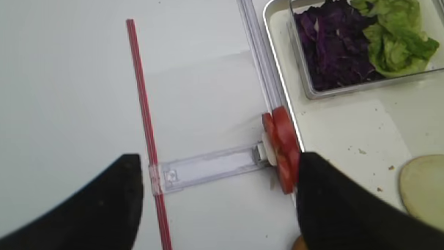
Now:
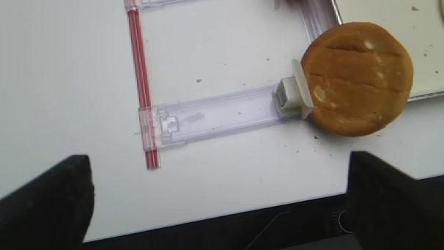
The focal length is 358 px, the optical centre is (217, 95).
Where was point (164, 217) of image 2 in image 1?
out of view
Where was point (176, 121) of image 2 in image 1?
out of view
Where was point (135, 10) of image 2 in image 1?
[161, 195]
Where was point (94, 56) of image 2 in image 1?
hidden
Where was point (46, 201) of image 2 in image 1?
on the gripper
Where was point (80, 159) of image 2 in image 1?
on the gripper
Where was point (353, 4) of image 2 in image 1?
hidden
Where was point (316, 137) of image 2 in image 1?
out of view
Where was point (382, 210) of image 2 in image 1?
on the gripper
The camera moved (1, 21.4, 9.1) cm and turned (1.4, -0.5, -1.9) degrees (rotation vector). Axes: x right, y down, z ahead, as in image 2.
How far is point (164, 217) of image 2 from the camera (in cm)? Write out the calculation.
In image 1: out of view, so can't triangulate
Depth ≈ 29.6 cm
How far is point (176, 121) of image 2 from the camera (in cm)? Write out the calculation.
In image 1: out of view, so can't triangulate
Depth ≈ 31.9 cm
